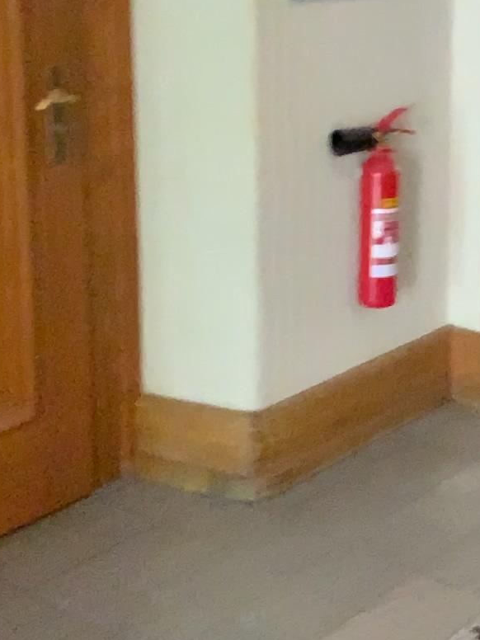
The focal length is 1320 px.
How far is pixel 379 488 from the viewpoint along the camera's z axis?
3.40m

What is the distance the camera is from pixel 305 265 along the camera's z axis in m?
3.38

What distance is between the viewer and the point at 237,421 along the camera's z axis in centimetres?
333

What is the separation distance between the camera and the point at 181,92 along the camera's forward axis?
10.2ft

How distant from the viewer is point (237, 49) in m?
3.05

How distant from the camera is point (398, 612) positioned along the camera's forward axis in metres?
2.85

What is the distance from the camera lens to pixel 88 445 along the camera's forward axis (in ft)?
11.3

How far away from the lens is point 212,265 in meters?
3.23

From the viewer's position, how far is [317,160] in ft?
11.0
